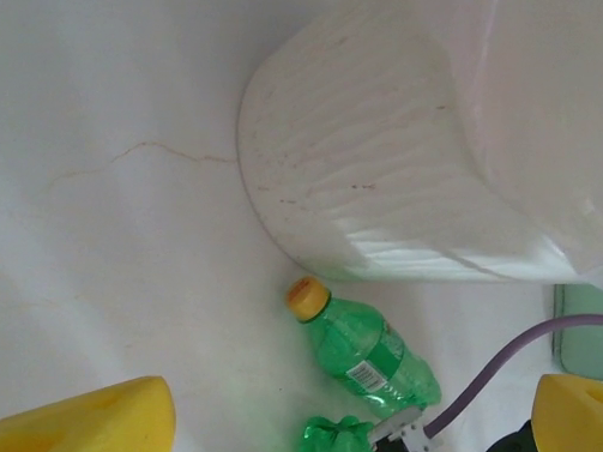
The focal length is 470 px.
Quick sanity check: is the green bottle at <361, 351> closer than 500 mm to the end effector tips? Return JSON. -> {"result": true}
